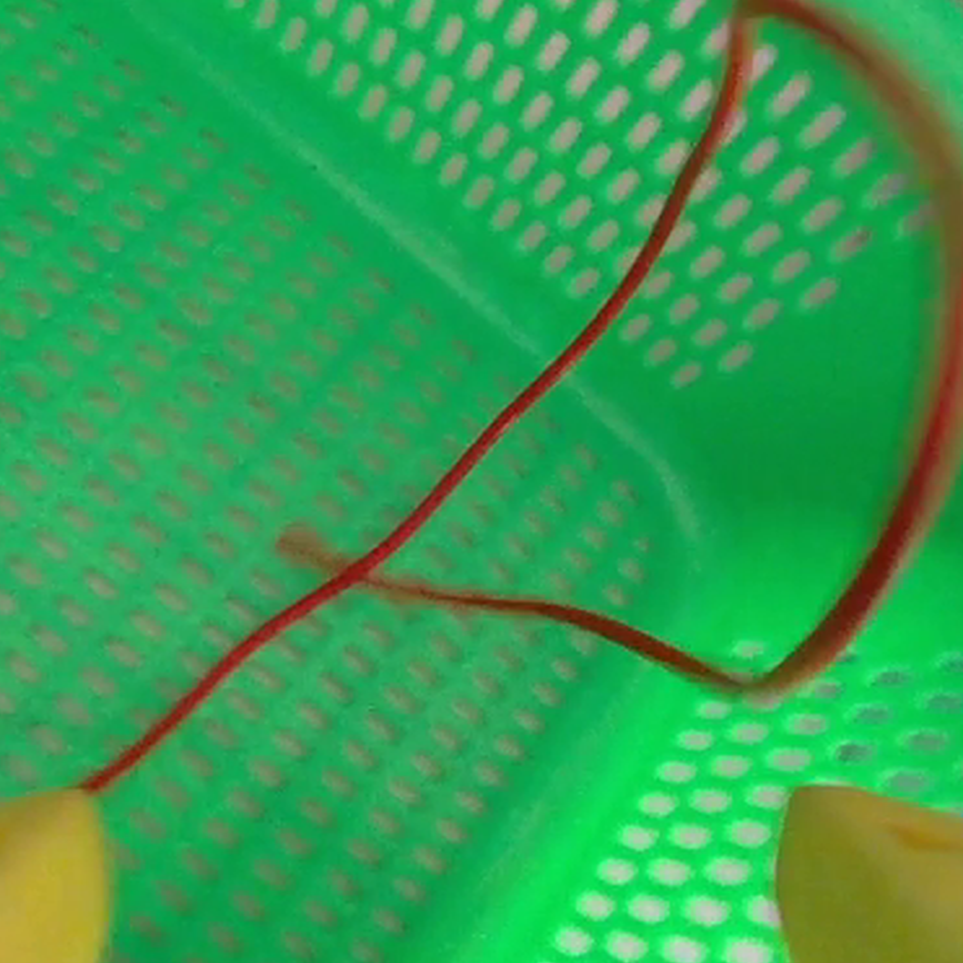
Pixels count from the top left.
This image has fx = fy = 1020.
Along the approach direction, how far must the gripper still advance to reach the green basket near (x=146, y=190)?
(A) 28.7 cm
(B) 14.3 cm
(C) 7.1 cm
B
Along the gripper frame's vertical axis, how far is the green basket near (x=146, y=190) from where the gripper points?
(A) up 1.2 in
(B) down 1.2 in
A
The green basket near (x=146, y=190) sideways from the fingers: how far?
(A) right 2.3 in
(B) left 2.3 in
B
